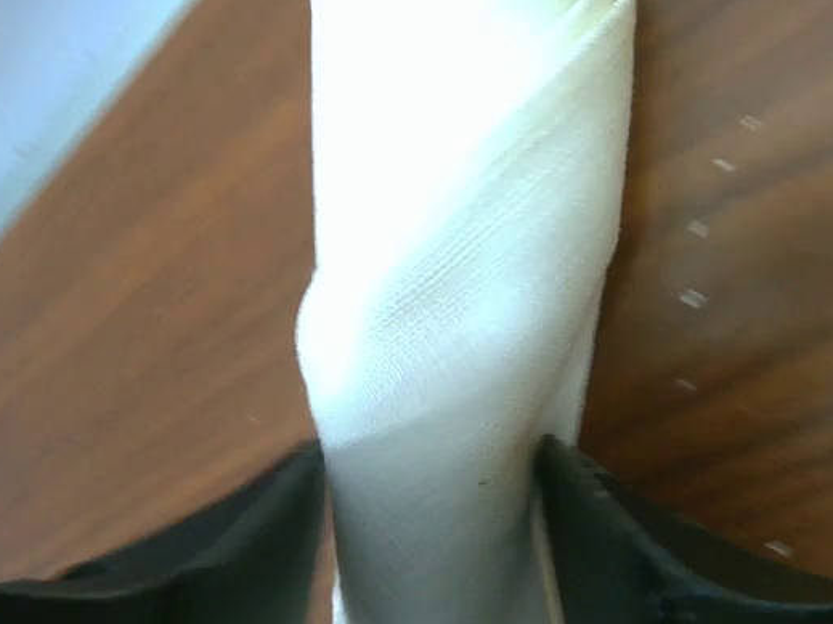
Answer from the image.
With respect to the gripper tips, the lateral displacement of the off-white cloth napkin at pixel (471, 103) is 8 mm right.
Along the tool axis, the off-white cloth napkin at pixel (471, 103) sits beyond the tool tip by 42 mm.
